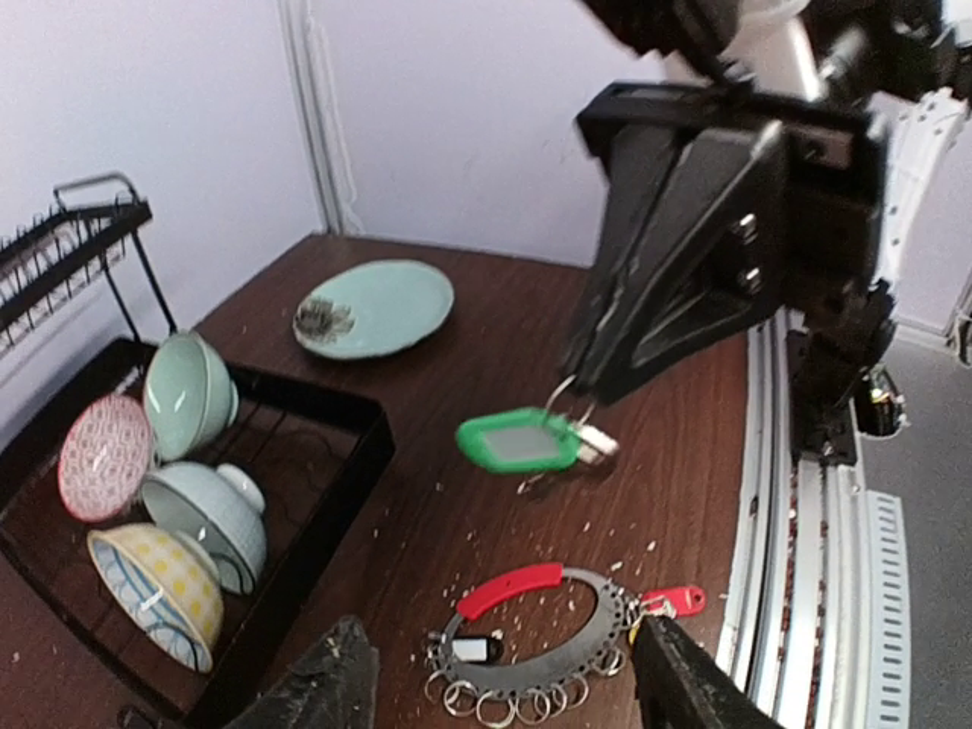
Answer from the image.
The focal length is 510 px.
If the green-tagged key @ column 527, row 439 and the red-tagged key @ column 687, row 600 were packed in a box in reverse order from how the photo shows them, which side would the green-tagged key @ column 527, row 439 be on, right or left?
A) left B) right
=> B
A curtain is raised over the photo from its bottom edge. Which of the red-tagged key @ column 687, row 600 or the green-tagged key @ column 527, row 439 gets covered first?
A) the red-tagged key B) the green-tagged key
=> A
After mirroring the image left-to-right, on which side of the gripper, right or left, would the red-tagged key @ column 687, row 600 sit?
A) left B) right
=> A
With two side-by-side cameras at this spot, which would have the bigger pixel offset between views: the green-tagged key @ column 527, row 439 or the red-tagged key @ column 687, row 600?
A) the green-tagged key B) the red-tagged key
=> A
